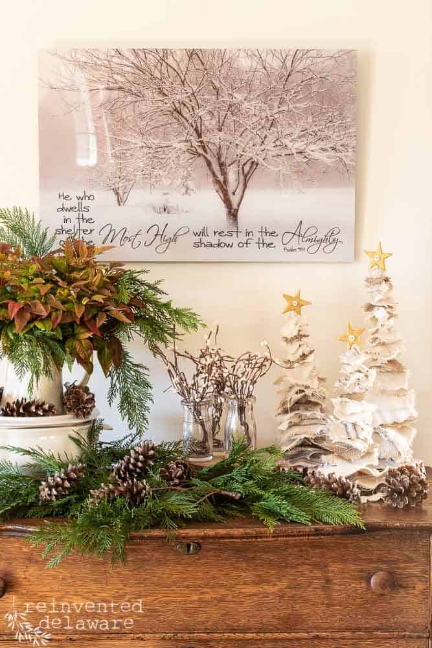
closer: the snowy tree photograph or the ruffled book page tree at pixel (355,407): the ruffled book page tree
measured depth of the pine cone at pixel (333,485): 1.5 metres
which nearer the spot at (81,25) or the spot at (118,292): the spot at (118,292)
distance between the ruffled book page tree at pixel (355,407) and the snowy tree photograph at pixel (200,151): 0.6 metres
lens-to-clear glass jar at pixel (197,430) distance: 1.5 metres
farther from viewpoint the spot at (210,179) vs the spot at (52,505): the spot at (210,179)
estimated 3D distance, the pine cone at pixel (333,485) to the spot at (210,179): 0.7 metres
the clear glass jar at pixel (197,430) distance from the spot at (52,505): 0.3 metres
